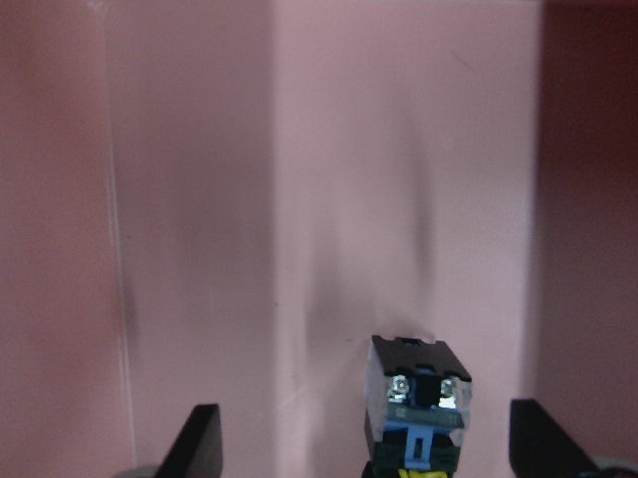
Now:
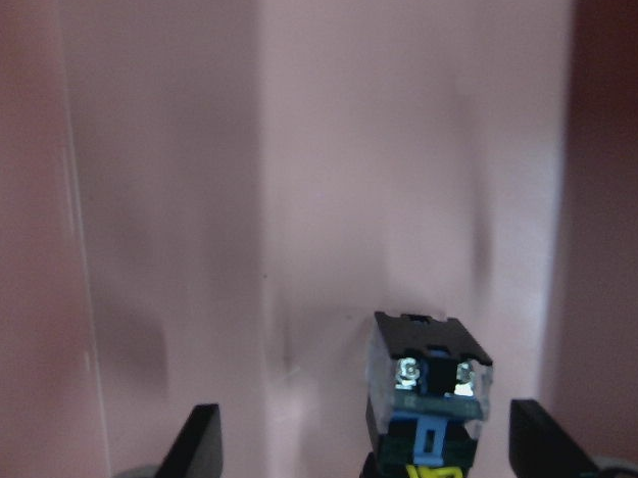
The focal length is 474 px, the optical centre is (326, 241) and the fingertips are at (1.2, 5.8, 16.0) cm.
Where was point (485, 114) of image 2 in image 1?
[464, 166]
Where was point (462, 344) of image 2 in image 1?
[446, 363]
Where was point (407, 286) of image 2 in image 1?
[401, 313]
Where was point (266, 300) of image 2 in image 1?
[278, 324]
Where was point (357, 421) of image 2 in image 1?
[356, 429]
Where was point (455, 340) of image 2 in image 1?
[440, 360]
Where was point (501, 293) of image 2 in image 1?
[483, 318]
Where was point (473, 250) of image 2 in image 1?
[457, 282]
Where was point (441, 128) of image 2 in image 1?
[426, 178]
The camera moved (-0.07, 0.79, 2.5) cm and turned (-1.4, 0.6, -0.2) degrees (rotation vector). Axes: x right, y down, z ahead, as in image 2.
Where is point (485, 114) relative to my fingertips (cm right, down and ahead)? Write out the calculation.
Match in image 1: (464, 166)
Lens distortion: small
Corrected for the turn = (464, 166) rotated by (1.4, -0.6, 0.2) degrees = (459, 155)
Disparity in y = 155 - 114 = 41 px
Pixels from centre = 155 - 241 = -86 px
Depth = (focal length × move down - pixels from centre × move ahead) / disparity = (474 × 0.79 - (-86) × 2.5) / 41 = (374.46 - (-215)) / 41 = 589.46 / 41 = 14.4 cm
Right of the camera = (x - centre x) × depth / focal length = (485 - 326) × 14.4 / 474 = 4.8 cm
Down from the camera = (y - centre y) × depth / focal length = (114 - 241) × 14.4 / 474 = -3.9 cm
From the fingertips = (right, down, depth) - fingertips = (4.8, -3.9, 14.4) - (1.2, 5.8, 16.0) = (3.6, -9.7, -1.6) cm
Between the fingers? no
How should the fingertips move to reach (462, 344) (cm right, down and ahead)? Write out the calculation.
Match in image 1: (446, 363)
Lens distortion: small
Corrected for the turn = (446, 363) rotated by (1.4, -0.6, 0.2) degrees = (440, 351)
Disparity in x = 440 - 462 = -22 px
Pixels from centre = 440 - 326 = 114 px
Depth = (focal length × move right - pixels from centre × move ahead) / disparity = (474 × (-0.07) - 114 × 2.5) / (-22) = (-33.18 - 285) / (-22) = -318.18 / (-22) = 14.5 cm
Right of the camera = (x - centre x) × depth / focal length = (462 - 326) × 14.5 / 474 = 4.2 cm
Down from the camera = (y - centre y) × depth / focal length = (344 - 241) × 14.5 / 474 = 3.2 cm
From the fingertips = (right, down, depth) - fingertips = (4.2, 3.2, 14.5) - (1.2, 5.8, 16.0) = (3.0, -2.6, -1.5) cm
Between the fingers? no
